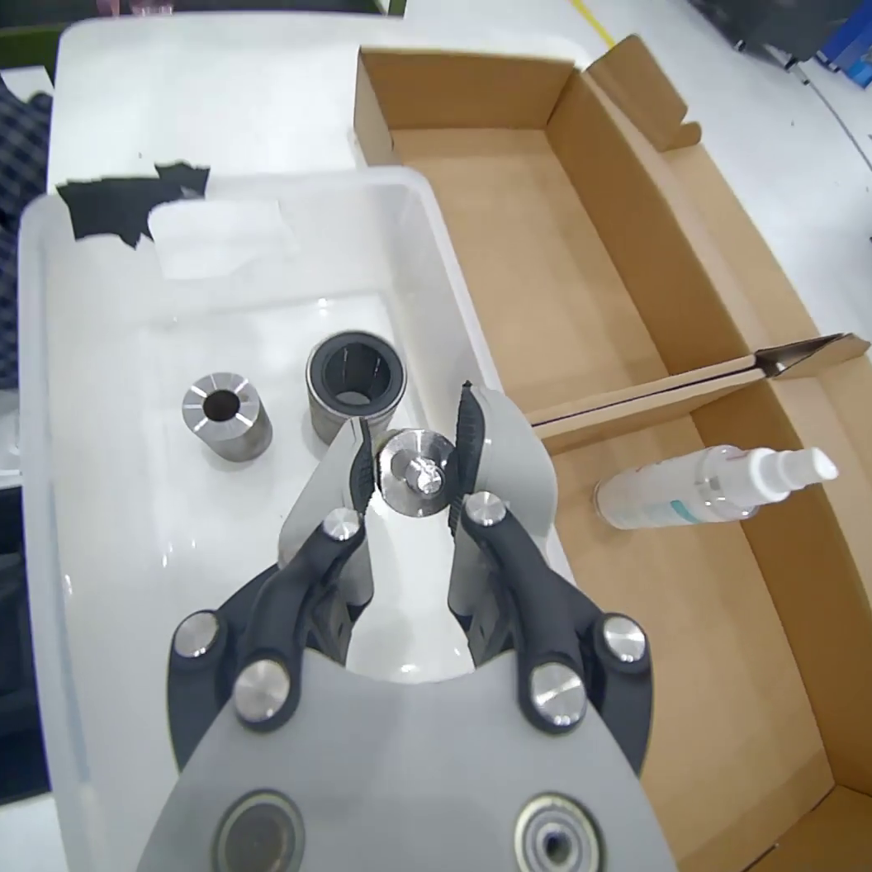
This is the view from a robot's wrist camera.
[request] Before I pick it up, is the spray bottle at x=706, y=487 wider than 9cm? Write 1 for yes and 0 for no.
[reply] 0
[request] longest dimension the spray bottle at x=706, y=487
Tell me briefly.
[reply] Roughly 13.9cm at its longest.
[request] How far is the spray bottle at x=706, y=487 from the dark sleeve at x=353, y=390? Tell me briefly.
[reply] roughly 20.2cm
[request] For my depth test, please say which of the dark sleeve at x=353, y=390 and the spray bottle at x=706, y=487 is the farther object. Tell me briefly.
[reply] Probably the dark sleeve.
